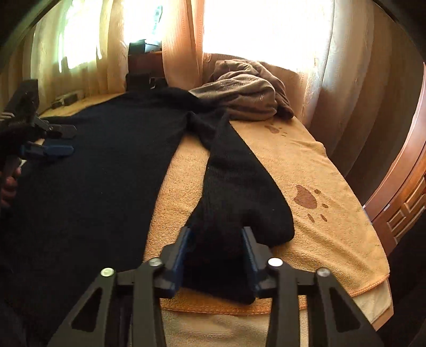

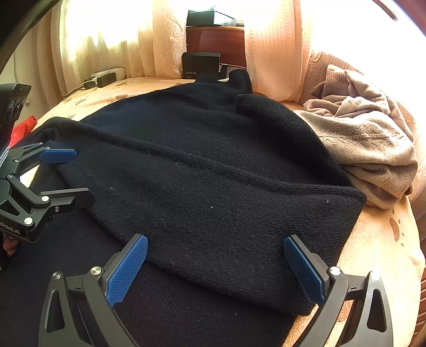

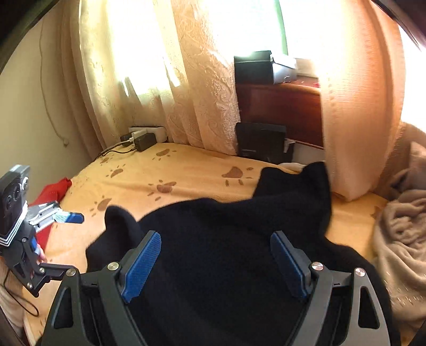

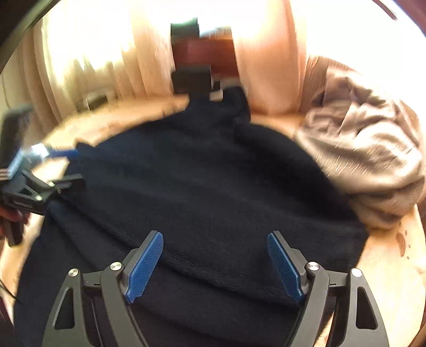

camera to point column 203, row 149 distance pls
20.2 centimeters

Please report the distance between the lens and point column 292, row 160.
13.9 centimeters

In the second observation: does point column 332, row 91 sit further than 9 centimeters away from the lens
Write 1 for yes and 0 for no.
1

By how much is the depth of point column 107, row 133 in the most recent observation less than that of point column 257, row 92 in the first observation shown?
8.0 centimeters

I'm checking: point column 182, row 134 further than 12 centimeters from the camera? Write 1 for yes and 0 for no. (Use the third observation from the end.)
1

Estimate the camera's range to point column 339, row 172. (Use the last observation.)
13.1 centimeters

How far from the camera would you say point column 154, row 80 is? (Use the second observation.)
36.7 centimeters

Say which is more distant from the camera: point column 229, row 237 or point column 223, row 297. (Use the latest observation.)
point column 229, row 237

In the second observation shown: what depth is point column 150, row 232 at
10.7 centimeters

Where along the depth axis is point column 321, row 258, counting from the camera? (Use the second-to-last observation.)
14.3 centimeters

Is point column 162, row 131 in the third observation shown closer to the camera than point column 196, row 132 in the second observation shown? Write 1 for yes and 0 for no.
0

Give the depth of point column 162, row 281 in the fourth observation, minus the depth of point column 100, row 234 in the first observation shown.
-2.5 centimeters

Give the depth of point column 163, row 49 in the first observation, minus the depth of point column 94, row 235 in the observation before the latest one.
15.4 centimeters

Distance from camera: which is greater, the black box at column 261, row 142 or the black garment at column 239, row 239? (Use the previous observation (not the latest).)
the black box

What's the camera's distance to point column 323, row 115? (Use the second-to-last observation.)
17.7 centimeters

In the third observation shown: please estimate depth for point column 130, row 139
49.1 centimeters

